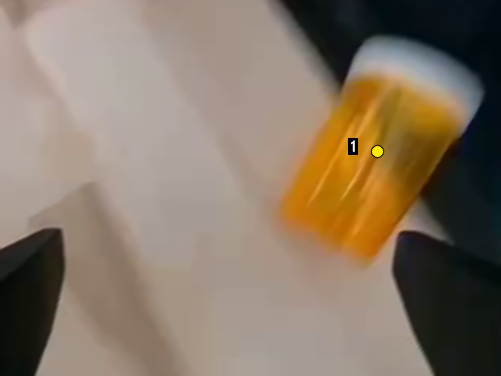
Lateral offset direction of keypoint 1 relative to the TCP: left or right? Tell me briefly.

Right, judging by the image.

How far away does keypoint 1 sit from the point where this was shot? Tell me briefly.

It's 18.2cm away.

